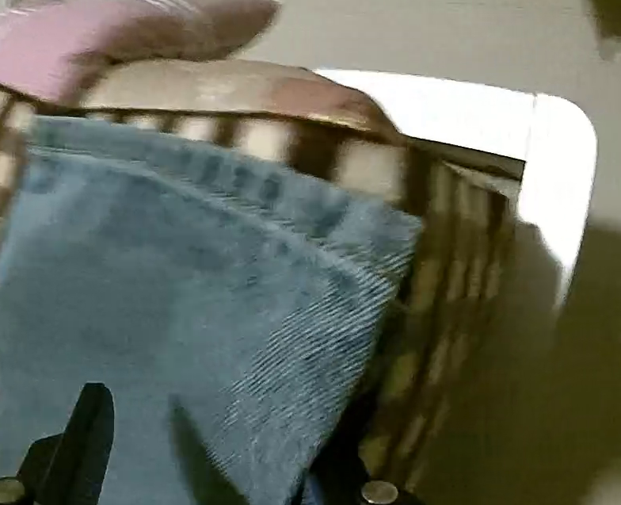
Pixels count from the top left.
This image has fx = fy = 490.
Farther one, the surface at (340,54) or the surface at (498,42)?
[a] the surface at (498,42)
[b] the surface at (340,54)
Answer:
[b] the surface at (340,54)
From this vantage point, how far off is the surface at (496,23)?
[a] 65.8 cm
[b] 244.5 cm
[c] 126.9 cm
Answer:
[a] 65.8 cm
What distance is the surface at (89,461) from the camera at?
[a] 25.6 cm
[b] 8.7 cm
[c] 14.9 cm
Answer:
[b] 8.7 cm
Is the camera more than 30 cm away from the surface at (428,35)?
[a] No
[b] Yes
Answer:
[b] Yes
